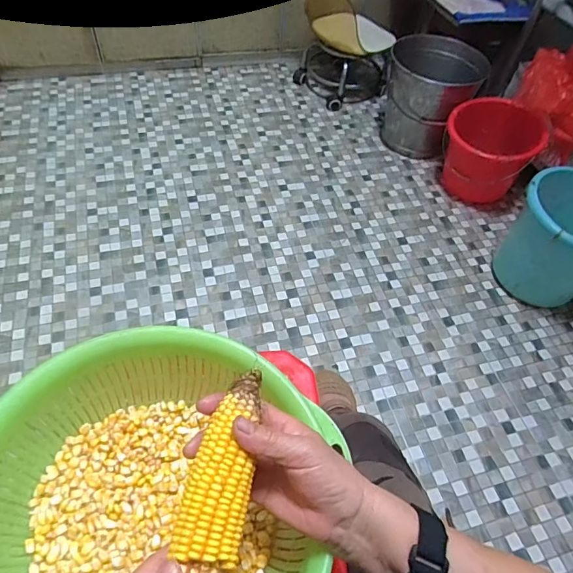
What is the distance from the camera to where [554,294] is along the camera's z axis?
1.209 meters

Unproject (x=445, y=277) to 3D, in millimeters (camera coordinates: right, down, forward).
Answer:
(460, -26, 1299)

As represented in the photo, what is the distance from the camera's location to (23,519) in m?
0.410

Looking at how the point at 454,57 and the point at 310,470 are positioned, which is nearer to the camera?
the point at 310,470

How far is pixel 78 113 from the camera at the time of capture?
1.597 meters

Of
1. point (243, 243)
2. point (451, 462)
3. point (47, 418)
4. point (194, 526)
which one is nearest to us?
point (194, 526)

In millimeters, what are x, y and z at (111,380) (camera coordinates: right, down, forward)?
(-183, 98, 467)

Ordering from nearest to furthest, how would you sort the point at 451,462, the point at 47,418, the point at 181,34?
the point at 47,418 < the point at 451,462 < the point at 181,34

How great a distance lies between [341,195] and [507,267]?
1.791ft

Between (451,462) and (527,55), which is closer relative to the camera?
(451,462)

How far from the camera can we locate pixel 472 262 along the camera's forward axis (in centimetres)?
135.3

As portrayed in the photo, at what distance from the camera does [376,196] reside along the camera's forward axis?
1.479 metres

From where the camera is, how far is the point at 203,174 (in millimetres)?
1481

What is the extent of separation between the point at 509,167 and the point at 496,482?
0.856m

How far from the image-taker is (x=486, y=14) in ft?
4.893

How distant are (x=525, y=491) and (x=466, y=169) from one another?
92.2 centimetres

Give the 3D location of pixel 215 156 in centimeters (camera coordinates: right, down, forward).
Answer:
(-24.3, -44.6, 153.8)

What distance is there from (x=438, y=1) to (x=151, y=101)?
1.095 m

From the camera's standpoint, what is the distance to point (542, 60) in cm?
134.1

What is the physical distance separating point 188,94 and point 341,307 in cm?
108.9

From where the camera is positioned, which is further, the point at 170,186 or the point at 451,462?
the point at 170,186

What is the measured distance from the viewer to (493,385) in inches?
43.36

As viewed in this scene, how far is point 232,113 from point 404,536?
1.632 meters
